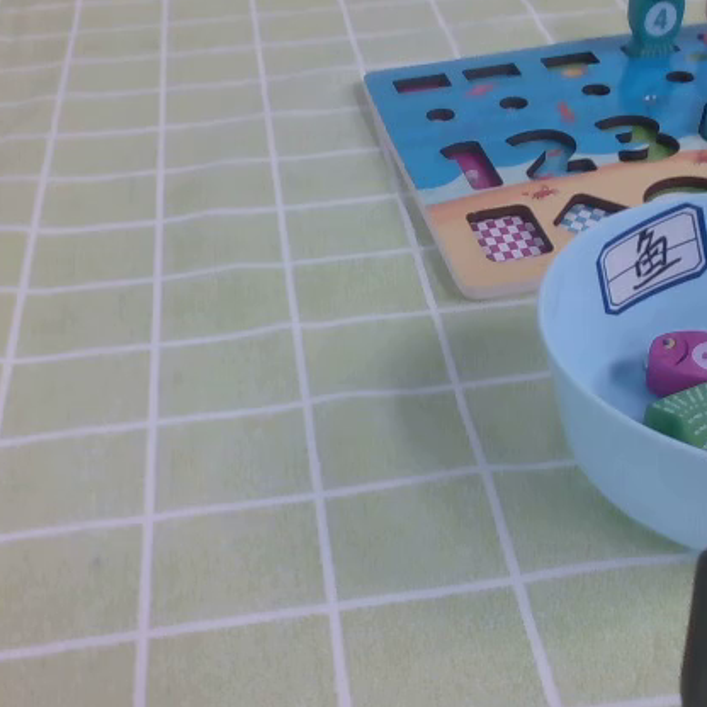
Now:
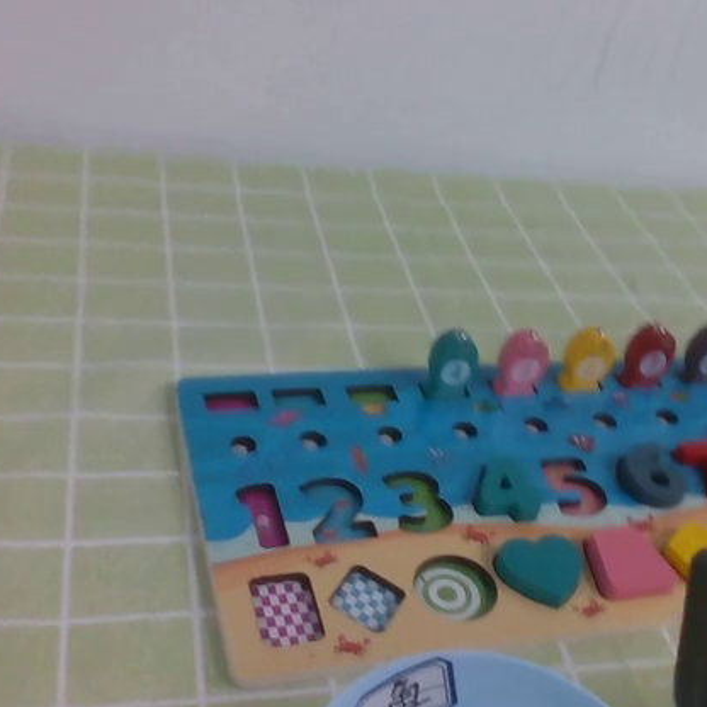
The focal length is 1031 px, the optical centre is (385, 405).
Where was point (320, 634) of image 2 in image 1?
[548, 251]
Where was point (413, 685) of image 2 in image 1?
[661, 240]
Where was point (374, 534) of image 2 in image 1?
[594, 168]
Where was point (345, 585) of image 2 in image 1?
[569, 214]
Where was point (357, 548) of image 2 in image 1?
[577, 180]
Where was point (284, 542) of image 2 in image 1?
[498, 184]
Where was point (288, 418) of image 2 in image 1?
[483, 90]
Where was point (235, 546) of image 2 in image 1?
[447, 190]
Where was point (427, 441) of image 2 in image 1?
[638, 90]
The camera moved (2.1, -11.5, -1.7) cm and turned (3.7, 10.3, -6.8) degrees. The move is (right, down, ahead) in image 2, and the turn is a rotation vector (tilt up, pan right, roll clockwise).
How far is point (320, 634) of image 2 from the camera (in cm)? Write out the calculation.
Match in image 1: (548, 251)
Lens distortion: small
Corrected for the turn = (548, 251) rotated by (-3.7, -10.3, 6.8) degrees = (374, 329)
Parallax in y = 329 - 634 = -305 px
Pixels from centre = 329 - 405 = -76 px
Depth = (focal length * move down - pixels from centre * move ahead) / parallax = (1031 * (-11.5) - (-76) * (-1.7)) / (-305) = (-11856.5 - 129.2) / (-305) = -11985.7 / (-305) = 39.3 cm
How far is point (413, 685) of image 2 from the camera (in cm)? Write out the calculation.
Match in image 1: (661, 240)
Lens distortion: small
Corrected for the turn = (661, 240) rotated by (-3.7, -10.3, 6.8) degrees = (481, 334)
Parallax in y = 334 - 685 = -351 px
Pixels from centre = 334 - 405 = -71 px
Depth = (focal length * move down - pixels from centre * move ahead) / parallax = (1031 * (-11.5) - (-71) * (-1.7)) / (-351) = (-11856.5 - 120.7) / (-351) = -11977.2 / (-351) = 34.1 cm
